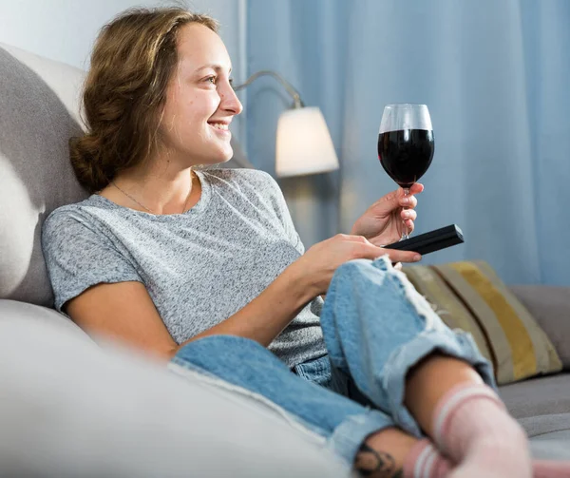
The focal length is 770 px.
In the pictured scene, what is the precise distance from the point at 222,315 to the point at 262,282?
104mm

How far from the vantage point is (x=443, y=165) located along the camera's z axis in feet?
9.21

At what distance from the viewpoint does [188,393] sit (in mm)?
674

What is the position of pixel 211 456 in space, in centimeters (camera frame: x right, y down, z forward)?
(-6, 17, 60)

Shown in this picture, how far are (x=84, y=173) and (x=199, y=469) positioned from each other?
3.26 feet

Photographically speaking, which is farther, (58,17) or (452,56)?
(452,56)

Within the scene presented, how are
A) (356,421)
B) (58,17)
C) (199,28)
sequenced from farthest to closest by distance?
(58,17), (199,28), (356,421)

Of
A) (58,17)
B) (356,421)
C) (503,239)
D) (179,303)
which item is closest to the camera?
(356,421)

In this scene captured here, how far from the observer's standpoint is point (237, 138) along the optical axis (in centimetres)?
318

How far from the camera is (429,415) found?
78 centimetres

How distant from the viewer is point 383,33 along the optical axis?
290 cm

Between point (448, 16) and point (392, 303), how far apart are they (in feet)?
7.15

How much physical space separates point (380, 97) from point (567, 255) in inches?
35.1

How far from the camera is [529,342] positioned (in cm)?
185

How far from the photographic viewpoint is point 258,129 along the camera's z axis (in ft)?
10.3

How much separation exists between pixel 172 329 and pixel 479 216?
1.74 meters

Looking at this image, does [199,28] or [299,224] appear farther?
[299,224]

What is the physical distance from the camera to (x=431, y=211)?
2.82m

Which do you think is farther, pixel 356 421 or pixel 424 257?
pixel 424 257

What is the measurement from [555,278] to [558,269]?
35 mm

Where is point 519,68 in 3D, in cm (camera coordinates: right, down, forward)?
(82, -60, 269)

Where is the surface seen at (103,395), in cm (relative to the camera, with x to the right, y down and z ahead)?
(-15, 13, 64)

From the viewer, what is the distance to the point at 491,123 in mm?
2766
